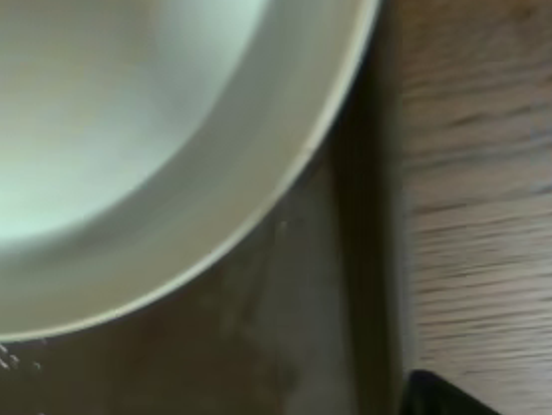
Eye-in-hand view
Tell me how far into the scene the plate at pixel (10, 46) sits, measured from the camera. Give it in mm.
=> 128 mm
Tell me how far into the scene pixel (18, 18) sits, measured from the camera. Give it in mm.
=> 127 mm
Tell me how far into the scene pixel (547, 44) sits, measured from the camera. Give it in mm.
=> 139 mm
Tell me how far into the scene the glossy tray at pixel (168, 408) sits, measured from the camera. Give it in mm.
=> 175 mm
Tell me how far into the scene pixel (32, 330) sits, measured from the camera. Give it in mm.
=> 142 mm
